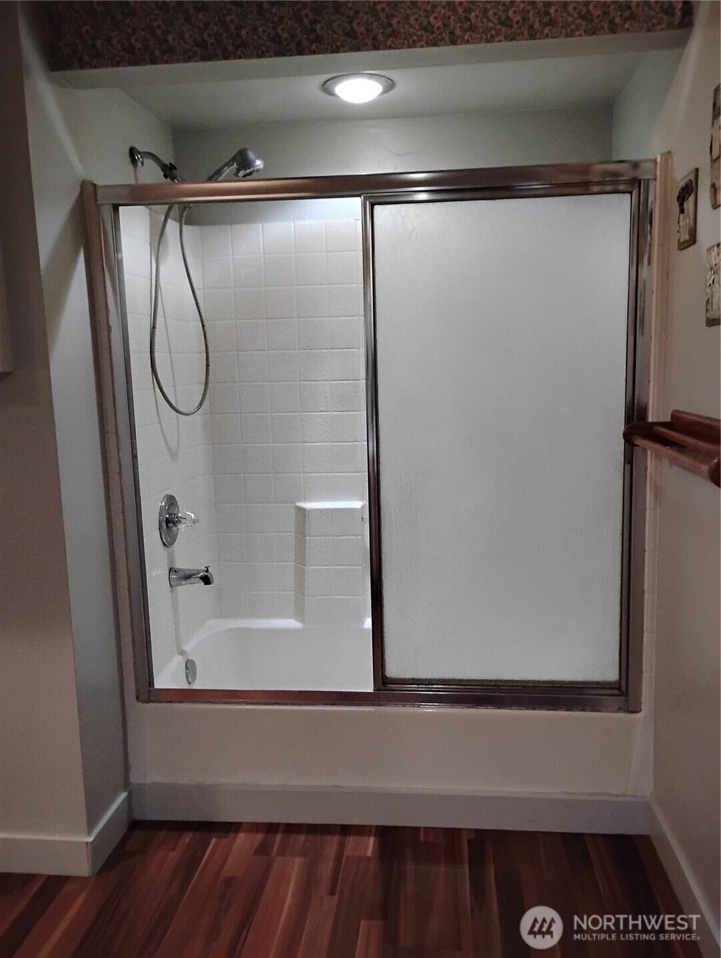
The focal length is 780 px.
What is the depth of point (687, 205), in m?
1.793
